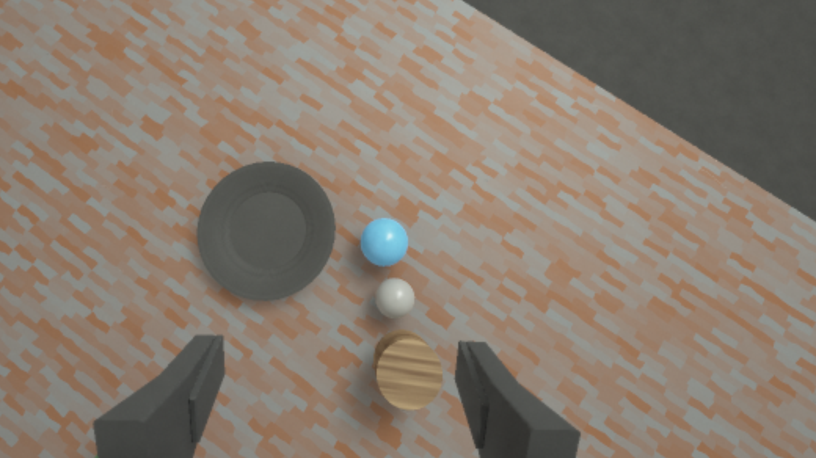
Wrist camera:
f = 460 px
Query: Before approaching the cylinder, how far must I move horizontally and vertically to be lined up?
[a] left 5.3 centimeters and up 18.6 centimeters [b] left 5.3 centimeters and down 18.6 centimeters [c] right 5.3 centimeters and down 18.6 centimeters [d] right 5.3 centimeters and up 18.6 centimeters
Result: c
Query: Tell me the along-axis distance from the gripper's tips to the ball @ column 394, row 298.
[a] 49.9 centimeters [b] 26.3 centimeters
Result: b
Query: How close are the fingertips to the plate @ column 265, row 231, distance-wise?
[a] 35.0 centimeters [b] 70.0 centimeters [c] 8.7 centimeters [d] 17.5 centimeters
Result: a
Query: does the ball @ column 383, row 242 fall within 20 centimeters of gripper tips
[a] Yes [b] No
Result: b
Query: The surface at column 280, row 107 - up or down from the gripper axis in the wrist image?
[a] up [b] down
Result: a
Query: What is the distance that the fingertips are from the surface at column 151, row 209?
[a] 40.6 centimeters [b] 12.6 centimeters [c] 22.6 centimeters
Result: a
